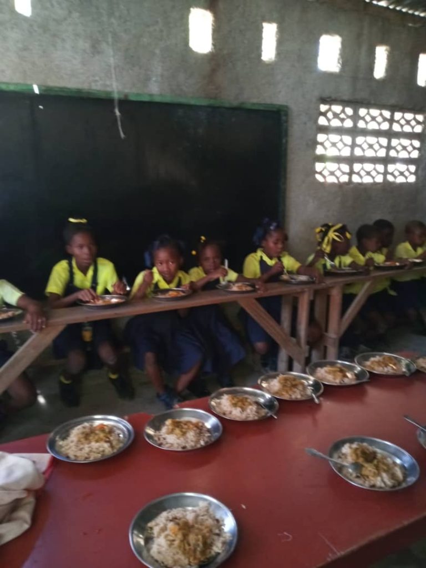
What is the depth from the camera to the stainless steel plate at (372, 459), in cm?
131.1
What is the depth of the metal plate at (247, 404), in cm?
166.7
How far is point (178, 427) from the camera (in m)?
1.432
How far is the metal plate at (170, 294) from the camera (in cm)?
274.6
